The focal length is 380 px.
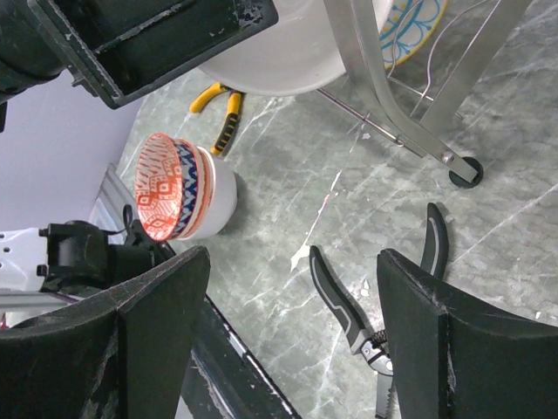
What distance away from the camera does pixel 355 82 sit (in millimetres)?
166

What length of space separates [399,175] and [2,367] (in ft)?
0.994

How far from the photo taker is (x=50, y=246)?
0.461m

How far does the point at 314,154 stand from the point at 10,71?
0.847 feet

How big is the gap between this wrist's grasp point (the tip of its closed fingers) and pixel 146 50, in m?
0.113

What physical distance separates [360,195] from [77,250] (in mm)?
346

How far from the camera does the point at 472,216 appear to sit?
26.8cm

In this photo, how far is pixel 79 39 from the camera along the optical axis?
0.521 feet

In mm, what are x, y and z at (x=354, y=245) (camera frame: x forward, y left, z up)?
(338, -68, -33)

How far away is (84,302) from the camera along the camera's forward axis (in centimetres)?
9.4

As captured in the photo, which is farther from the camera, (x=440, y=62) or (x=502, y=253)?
(x=440, y=62)

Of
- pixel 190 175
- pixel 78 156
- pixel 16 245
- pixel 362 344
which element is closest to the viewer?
pixel 362 344

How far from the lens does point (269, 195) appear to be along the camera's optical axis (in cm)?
42.9

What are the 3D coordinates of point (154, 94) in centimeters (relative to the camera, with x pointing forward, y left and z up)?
(69.4, 22.2, 20.6)

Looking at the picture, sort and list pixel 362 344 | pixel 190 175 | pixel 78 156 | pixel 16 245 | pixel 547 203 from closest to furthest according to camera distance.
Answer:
pixel 547 203, pixel 362 344, pixel 190 175, pixel 16 245, pixel 78 156

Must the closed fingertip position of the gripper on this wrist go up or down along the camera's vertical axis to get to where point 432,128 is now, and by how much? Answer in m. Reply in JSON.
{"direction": "up", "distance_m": 0.069}

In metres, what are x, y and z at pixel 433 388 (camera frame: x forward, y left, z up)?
(0.081, -0.034, -0.039)

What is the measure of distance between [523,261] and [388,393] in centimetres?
14.1

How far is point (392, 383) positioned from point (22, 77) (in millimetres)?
311

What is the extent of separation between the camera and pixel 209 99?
546 millimetres

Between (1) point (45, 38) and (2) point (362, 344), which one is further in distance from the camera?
(2) point (362, 344)

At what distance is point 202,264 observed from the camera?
0.143 metres

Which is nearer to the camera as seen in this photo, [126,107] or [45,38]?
[45,38]

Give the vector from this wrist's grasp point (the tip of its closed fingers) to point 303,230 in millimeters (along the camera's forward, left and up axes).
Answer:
(235, -20, -4)

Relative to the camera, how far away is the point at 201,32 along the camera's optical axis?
0.169 meters

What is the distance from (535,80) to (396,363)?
242mm

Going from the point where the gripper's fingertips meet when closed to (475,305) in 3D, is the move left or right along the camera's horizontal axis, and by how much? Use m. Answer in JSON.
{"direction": "right", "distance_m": 0.040}
